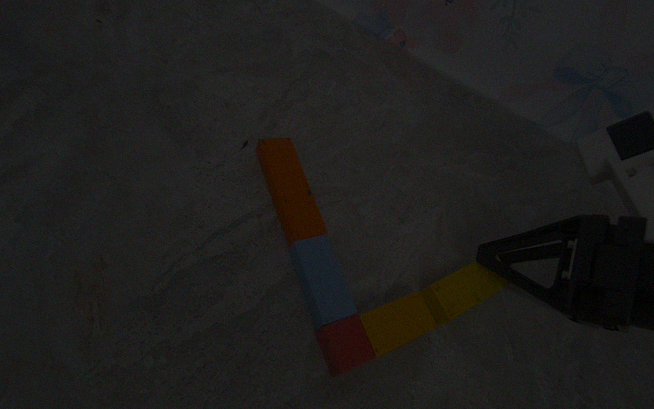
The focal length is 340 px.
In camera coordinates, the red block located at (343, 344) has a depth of 22.3 centimeters.
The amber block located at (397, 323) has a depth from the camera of 24.7 centimeters.
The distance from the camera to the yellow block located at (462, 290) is 28.7 centimeters.
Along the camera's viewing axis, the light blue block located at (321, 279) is 24.1 centimeters out.
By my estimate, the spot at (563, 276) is 25.1 centimeters from the camera.
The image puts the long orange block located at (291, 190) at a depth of 27.0 centimeters.
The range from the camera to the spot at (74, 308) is 18.8 centimeters.
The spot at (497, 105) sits 49.6 centimeters from the camera.
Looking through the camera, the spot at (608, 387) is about 31.4 centimeters away.
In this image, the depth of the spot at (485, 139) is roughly 44.0 centimeters.
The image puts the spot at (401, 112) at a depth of 40.3 centimeters.
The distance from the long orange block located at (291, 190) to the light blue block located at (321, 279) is 7.1 centimeters.
